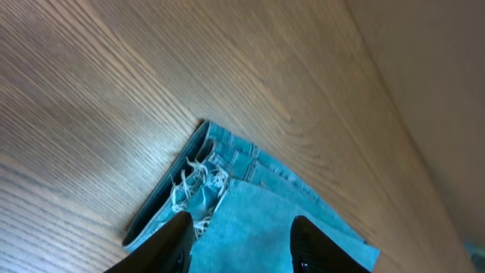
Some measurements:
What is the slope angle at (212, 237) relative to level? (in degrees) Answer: 8
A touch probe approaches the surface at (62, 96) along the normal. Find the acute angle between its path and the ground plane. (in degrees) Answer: 90
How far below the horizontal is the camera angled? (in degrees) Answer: 59
